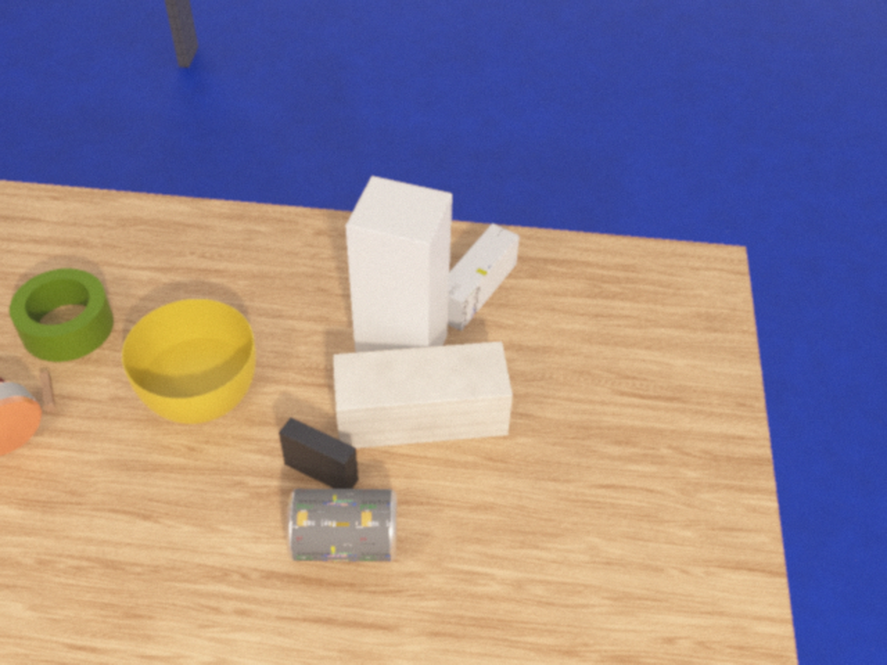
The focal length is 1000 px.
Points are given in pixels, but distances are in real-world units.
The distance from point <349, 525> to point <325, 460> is 0.095 m.
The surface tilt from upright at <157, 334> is 11 deg.
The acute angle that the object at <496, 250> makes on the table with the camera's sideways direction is 58 deg.
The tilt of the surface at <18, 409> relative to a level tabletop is 89 deg.
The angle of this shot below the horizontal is 50 deg.
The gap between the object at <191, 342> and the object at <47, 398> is 0.094 m.
